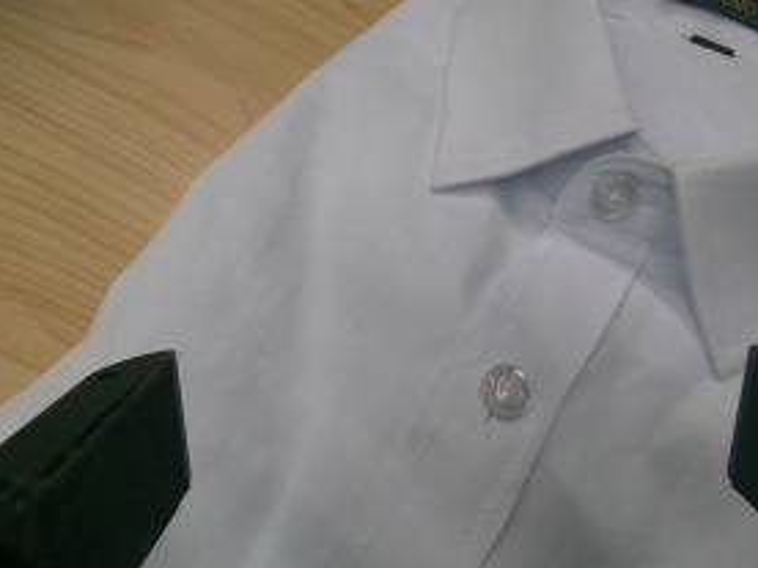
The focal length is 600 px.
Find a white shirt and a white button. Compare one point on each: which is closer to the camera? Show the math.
White shirt: at (578, 198), depth ~ 14.7 cm
White button: at (503, 382), depth ~ 12.5 cm
Compare the depths: 12.5 < 14.7
Closer to the camera: white button
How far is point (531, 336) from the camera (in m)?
0.13
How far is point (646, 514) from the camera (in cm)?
12.7
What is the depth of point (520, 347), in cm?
13.1
